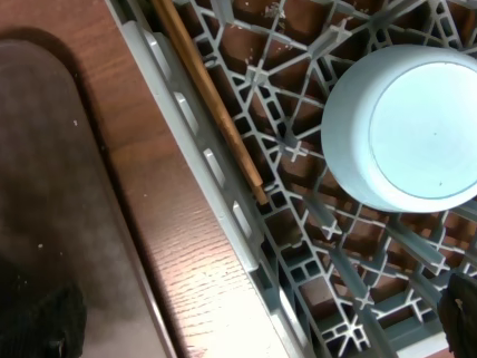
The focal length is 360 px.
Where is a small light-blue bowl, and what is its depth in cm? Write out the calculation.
Pixel: (415, 129)
Opposite edges: (416, 46), (416, 212)
Apparent span = 212 - 46 = 166 px
Actual span ≈ 10.0 cm
Distance from the camera = focal length · actual span / apparent span = 360 · 10.0 / 166 = 21.7 cm
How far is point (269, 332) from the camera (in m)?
0.335
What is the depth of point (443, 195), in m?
0.219
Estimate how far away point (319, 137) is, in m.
0.294
